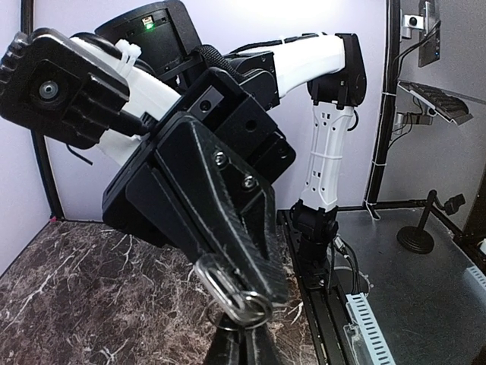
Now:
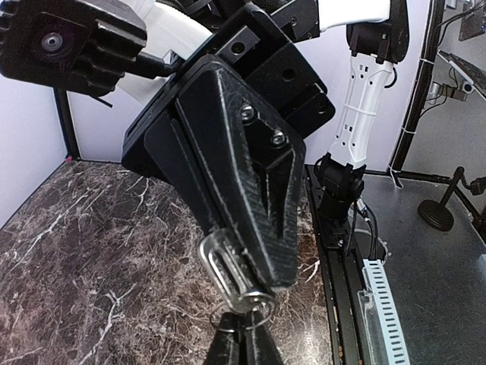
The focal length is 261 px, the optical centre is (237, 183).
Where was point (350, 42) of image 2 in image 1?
[311, 92]
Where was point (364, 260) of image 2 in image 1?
[347, 295]
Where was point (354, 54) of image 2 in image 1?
[316, 103]
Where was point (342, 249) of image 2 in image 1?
[324, 288]
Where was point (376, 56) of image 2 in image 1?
[336, 103]
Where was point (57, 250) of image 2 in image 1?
[49, 310]
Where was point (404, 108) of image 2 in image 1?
[372, 142]
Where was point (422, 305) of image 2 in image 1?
[410, 328]
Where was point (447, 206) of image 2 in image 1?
[426, 228]
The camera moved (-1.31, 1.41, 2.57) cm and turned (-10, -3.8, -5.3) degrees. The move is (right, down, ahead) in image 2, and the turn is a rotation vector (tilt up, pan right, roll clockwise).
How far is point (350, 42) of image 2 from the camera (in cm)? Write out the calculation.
Match in image 1: (311, 92)
Lens distortion: too large to triangulate
Estimated depth: about 35.0 cm
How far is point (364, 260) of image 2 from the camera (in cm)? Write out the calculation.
Match in image 1: (347, 295)
Lens distortion: too large to triangulate
Estimated depth: about 44.0 cm
